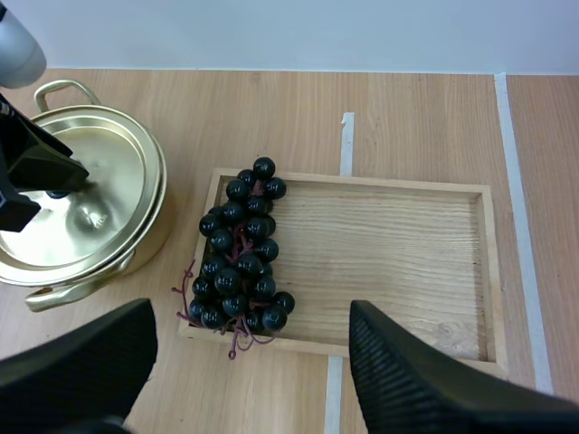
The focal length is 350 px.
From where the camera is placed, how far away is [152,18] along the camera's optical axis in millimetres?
366

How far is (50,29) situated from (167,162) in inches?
8.13

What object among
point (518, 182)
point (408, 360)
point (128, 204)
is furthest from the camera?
point (518, 182)

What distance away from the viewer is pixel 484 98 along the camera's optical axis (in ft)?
1.24

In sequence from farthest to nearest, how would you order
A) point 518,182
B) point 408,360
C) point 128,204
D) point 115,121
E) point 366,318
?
1. point 518,182
2. point 115,121
3. point 128,204
4. point 366,318
5. point 408,360

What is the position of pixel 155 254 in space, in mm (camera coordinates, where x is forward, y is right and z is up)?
(339, -134, -33)

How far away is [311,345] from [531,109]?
0.33 meters

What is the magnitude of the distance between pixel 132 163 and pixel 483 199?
31.1 cm

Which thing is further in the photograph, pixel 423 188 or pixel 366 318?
pixel 423 188

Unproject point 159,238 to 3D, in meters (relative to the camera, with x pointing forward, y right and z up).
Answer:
(0.327, -0.125, -0.017)

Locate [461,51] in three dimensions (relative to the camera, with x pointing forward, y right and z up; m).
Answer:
(0.366, 0.177, 0.178)

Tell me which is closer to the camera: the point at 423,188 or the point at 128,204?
the point at 128,204

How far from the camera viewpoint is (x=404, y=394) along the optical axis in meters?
0.07

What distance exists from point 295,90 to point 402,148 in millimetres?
139

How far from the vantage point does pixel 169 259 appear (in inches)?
13.48

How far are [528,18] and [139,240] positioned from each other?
0.40 m

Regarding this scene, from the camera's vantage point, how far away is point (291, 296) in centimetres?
29.8

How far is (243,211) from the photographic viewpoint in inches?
11.91

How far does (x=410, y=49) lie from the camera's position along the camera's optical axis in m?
0.37

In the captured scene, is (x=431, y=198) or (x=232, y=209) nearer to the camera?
(x=232, y=209)

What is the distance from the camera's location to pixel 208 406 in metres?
0.29

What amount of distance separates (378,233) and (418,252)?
0.04 metres

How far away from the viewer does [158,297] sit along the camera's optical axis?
33.0 centimetres
